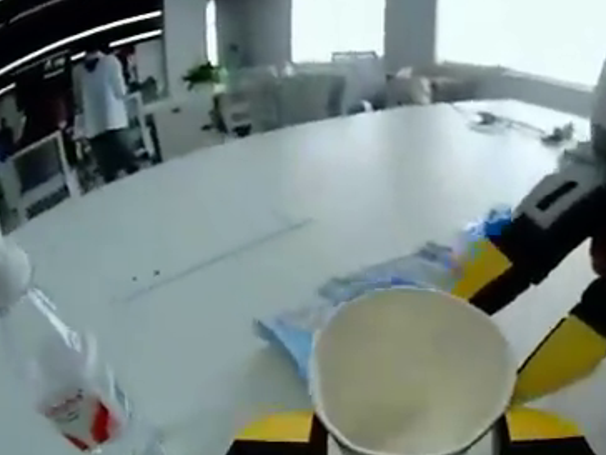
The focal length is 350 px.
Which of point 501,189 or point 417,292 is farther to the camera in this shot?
point 501,189

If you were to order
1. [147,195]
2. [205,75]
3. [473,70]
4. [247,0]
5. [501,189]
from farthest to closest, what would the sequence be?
[247,0] > [205,75] > [473,70] > [147,195] > [501,189]

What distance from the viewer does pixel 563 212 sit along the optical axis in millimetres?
127

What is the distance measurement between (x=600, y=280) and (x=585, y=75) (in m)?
2.294

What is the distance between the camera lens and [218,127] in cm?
308.2

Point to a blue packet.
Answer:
[373,284]

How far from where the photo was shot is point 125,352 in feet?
1.030

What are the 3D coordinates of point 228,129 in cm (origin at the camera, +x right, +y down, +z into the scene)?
(-67.8, -84.9, 298.0)

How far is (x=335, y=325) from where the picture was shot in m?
0.126

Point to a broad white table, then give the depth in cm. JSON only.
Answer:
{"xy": [248, 209], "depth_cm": 56.3}

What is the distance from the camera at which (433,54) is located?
95.35 inches

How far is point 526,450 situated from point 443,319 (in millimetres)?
69

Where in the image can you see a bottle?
[67,382]

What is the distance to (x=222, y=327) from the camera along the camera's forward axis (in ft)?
1.081

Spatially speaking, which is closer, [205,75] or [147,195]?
[147,195]

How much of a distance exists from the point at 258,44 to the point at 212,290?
5.144 meters

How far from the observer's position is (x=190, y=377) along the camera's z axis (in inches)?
10.96

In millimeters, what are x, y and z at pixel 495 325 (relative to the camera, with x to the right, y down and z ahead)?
(70, 36, 112)

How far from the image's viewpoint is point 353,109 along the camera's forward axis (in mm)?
1882

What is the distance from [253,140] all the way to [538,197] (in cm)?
91.3

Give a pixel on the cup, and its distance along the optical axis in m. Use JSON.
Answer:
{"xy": [410, 379], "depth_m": 0.124}
